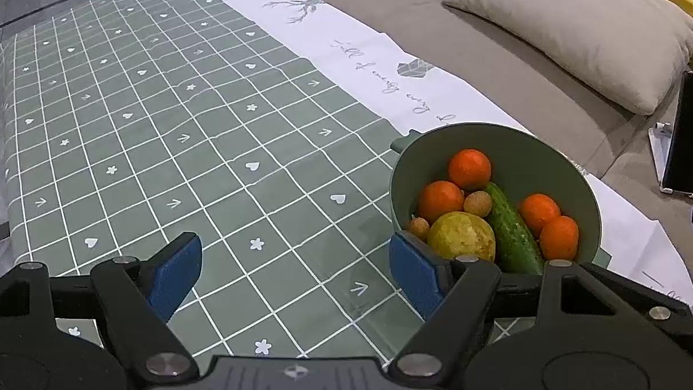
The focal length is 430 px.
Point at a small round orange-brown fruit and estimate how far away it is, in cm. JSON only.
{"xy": [440, 196], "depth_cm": 37.9}
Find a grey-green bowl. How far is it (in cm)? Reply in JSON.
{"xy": [526, 165], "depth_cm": 38.5}
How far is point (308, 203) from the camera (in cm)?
43.6
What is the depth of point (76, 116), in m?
0.569
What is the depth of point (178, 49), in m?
0.694
